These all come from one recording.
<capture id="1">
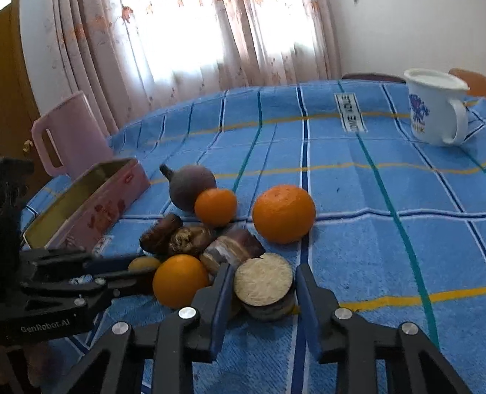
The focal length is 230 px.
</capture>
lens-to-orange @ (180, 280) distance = 0.131 m
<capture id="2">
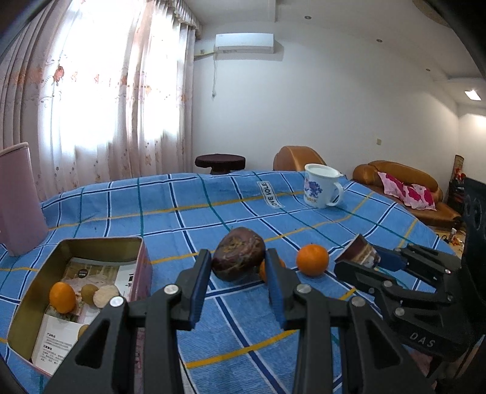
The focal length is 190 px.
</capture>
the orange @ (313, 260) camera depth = 0.220 m
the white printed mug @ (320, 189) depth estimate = 0.428 m
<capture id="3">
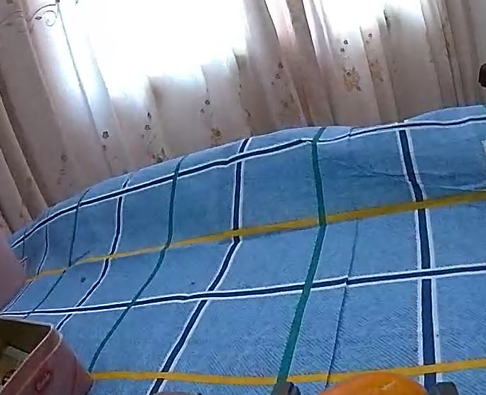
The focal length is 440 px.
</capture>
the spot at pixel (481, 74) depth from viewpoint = 1.721 m
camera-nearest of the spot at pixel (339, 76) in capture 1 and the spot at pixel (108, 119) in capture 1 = the spot at pixel (108, 119) in capture 1
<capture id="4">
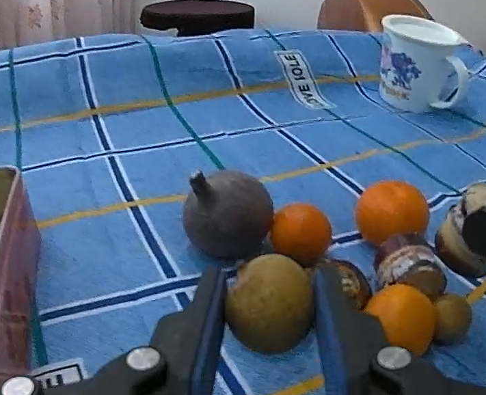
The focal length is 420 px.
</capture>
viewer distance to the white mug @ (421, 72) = 0.419 m
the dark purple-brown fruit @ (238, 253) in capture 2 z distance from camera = 0.111 m
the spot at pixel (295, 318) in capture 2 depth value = 0.064 m
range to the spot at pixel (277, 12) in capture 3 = 1.394 m
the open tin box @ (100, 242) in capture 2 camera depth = 0.203 m
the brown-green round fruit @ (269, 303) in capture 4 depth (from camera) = 0.107 m
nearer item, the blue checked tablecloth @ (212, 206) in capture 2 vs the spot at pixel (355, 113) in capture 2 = the blue checked tablecloth @ (212, 206) in capture 2
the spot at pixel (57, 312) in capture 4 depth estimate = 0.196 m
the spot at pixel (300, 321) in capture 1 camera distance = 0.112 m
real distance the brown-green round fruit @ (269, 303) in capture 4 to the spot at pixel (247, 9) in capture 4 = 2.128 m
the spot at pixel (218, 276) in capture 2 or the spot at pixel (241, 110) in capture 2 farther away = the spot at pixel (241, 110) in capture 2
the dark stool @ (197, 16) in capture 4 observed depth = 1.924 m
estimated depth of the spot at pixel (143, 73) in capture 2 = 1.128 m
